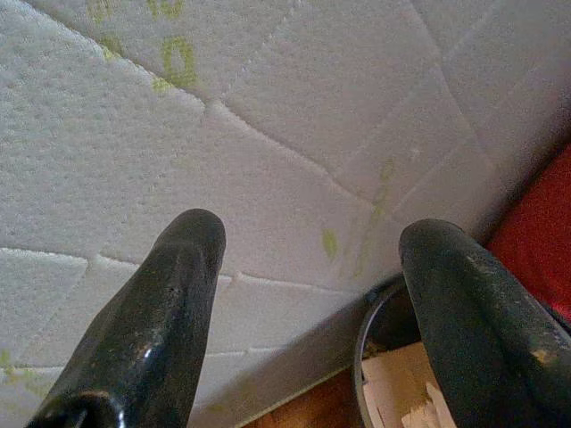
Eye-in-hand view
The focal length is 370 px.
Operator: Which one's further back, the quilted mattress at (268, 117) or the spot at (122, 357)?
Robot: The quilted mattress at (268, 117) is further.
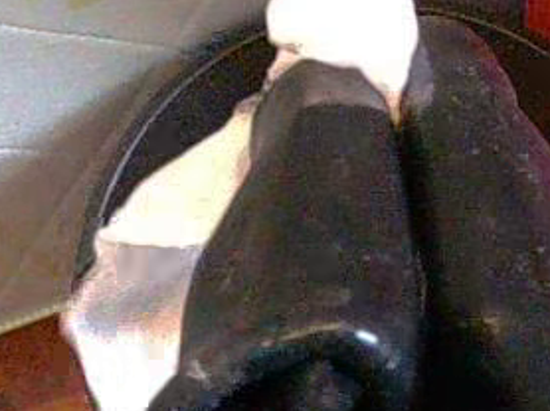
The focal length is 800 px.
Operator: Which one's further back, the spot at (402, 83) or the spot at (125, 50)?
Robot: The spot at (125, 50) is further.
